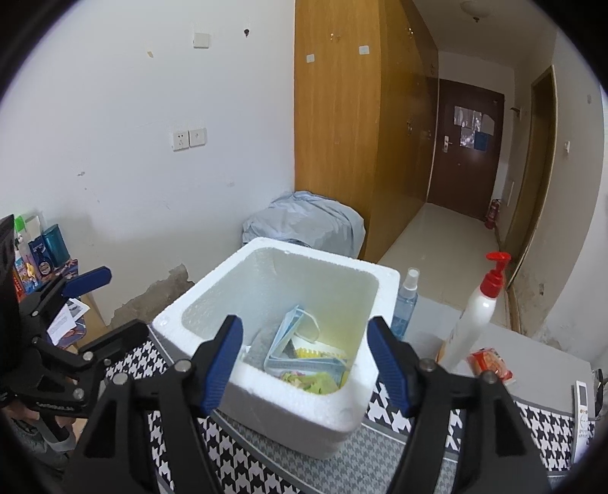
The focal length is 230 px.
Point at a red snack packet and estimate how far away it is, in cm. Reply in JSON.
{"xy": [490, 365], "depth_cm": 24.7}
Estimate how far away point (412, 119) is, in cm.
153.8
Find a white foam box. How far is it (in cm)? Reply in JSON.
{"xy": [304, 418], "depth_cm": 11.1}
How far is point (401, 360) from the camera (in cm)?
7.8
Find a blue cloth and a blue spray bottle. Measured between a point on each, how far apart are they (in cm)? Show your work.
Blue cloth: pixel (304, 220), depth ≈ 127.8 cm
Blue spray bottle: pixel (407, 304), depth ≈ 30.3 cm
Gap across the image ≈ 31.0 cm
Depth gap = 127.8 - 30.3 = 97.5 cm
Total distance = √(gap across the image² + depth gap²) = √(31.0² + 97.5²) = 102.3 cm
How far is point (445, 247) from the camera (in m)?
2.093
